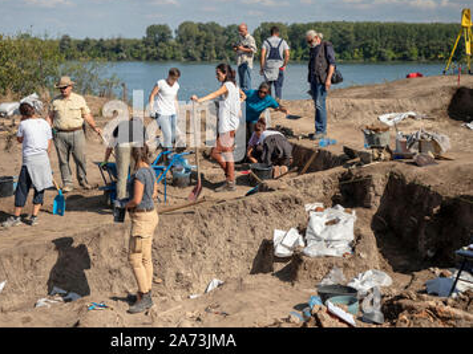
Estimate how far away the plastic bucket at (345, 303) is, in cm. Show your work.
Edges: (328, 298), (358, 312)
Actual span ≈ 31.7 cm
Apparent span = √((358 - 328)² + (312 - 298)²) = 33 px
Focal length ≈ 540 px
Depth = focal length · actual span / apparent span = 540 · 31.7 / 33 = 518.7 cm
